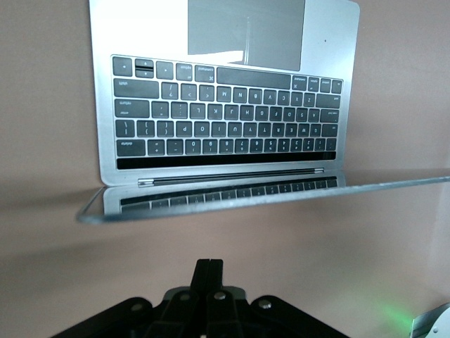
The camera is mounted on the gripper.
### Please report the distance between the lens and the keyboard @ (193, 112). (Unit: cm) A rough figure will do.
28 cm

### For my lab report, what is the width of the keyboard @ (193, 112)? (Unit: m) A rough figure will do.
0.10 m

